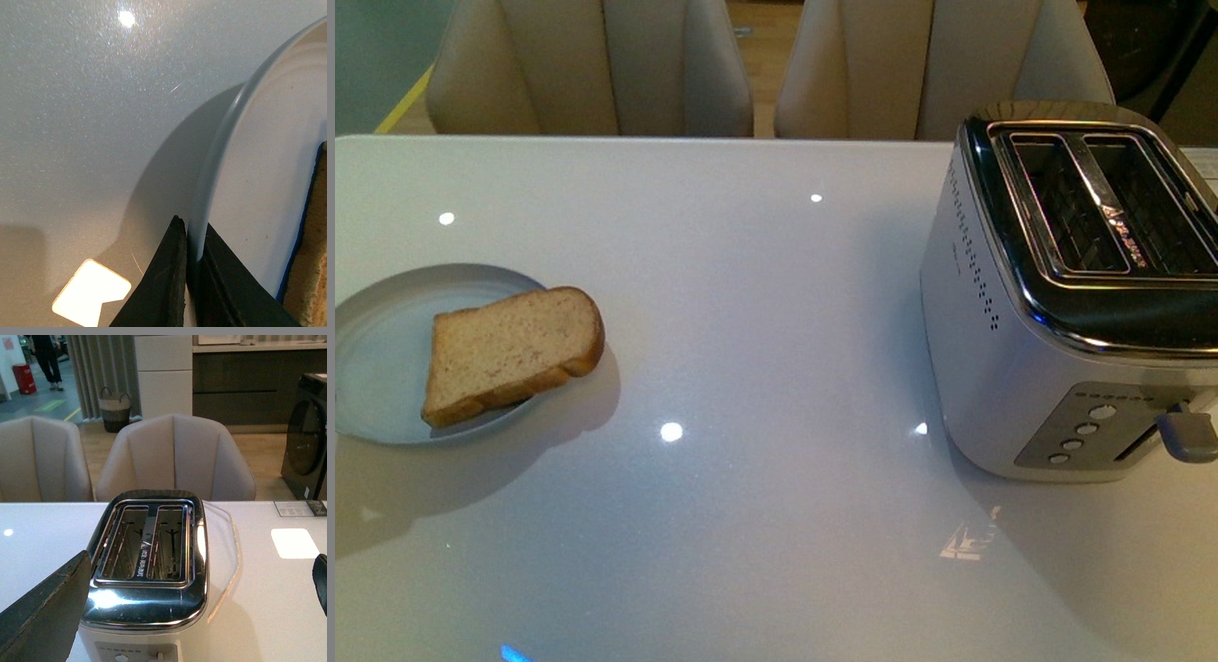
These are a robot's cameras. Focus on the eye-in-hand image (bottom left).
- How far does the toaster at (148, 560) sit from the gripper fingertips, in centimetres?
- 24.2cm
